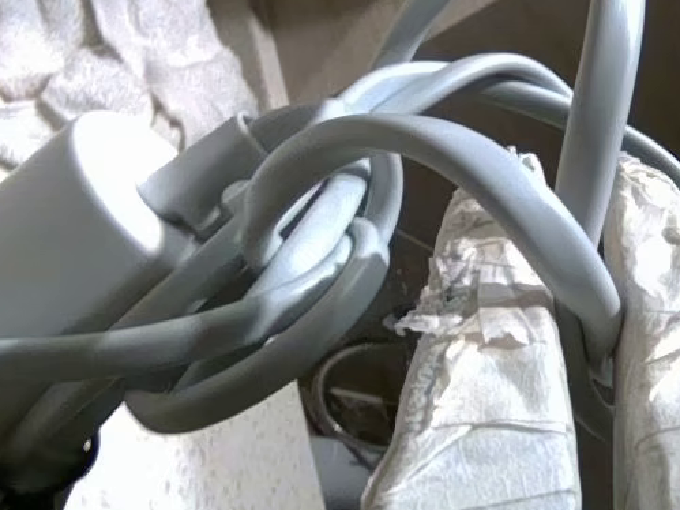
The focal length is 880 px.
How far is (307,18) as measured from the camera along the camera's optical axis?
63.7cm

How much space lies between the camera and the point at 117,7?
50.2cm

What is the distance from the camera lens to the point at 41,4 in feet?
1.589

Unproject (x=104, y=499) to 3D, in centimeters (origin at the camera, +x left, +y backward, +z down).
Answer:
(10.2, -41.4, 10.8)

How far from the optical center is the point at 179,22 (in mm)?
520

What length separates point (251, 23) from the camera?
0.651 metres

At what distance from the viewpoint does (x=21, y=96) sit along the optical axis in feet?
1.491

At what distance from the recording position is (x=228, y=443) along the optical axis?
49.3 cm

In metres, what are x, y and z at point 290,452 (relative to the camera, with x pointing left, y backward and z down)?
(0.027, -0.533, 0.116)

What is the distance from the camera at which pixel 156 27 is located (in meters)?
0.510

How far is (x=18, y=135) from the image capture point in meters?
0.434
